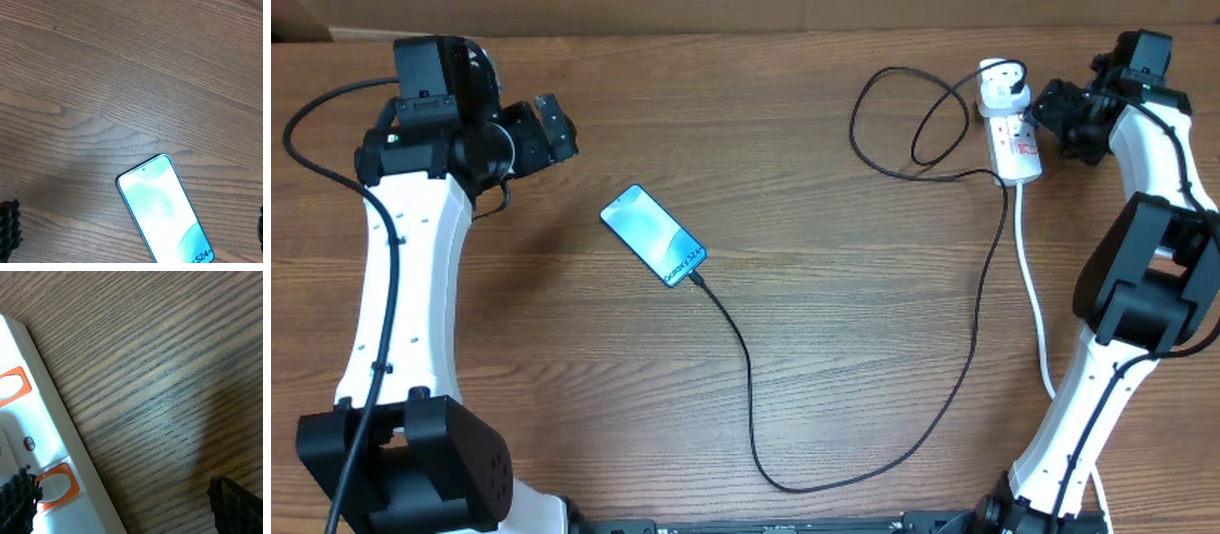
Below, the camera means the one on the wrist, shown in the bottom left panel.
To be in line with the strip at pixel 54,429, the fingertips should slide 35 mm to the left.
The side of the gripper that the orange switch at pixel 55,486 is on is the left.
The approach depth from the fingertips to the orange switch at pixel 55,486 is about 11 mm.
